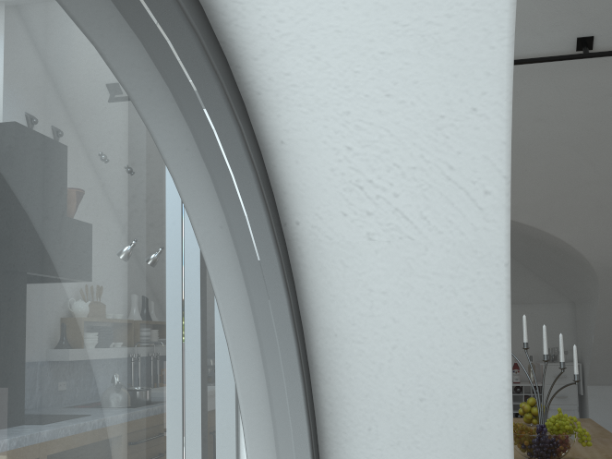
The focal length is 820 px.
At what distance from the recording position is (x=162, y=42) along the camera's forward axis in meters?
14.9

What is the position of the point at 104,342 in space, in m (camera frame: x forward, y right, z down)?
(32.06, -7.99, 4.47)

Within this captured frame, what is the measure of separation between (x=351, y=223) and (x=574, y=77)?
235 inches

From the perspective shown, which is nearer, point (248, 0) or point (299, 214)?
point (248, 0)

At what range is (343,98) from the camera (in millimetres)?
809

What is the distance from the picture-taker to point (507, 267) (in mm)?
960

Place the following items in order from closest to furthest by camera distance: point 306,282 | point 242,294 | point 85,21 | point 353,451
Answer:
point 306,282, point 353,451, point 242,294, point 85,21

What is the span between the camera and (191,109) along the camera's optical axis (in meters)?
14.8

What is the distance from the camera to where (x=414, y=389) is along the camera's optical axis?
1.07 m

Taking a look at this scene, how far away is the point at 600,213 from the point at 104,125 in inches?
1066

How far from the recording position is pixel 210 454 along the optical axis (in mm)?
16569

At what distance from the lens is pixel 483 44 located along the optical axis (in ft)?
2.40

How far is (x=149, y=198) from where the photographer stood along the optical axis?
3123 cm

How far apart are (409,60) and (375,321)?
15.4 inches

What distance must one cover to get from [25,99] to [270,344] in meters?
23.6

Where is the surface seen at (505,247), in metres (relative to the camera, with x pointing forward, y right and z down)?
(0.94, 0.23, 0.02)

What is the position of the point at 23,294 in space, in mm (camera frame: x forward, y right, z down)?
(32694, -11479, 2624)

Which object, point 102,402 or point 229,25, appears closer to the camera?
point 229,25

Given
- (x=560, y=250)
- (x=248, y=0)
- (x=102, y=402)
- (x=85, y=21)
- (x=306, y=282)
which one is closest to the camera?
(x=248, y=0)

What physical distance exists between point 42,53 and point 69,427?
48.7 ft

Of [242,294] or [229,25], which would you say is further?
[242,294]

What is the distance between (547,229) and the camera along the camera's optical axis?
25.1ft

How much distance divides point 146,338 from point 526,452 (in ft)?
91.8
